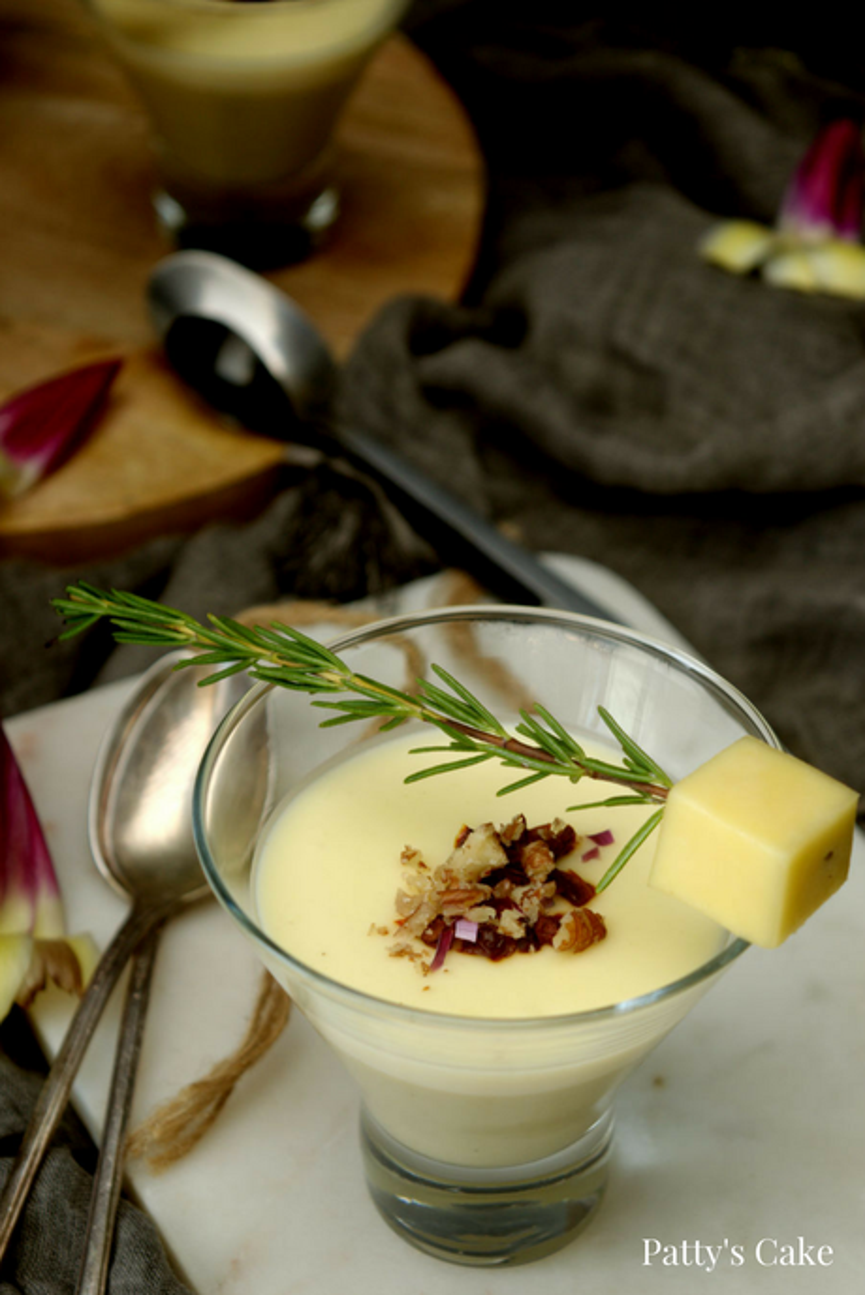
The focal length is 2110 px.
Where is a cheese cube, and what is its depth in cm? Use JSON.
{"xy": [754, 841], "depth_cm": 27.9}
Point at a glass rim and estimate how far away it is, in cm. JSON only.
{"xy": [429, 621], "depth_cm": 34.2}
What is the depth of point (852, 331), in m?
0.496
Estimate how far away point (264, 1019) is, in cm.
34.6
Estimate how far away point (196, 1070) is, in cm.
34.3
